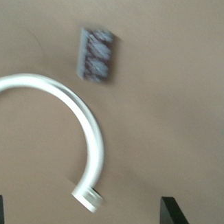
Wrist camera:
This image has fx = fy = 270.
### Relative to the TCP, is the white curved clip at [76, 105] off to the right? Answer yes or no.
No

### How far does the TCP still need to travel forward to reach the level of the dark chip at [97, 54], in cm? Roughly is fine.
9

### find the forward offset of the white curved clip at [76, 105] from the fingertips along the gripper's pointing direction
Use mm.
110

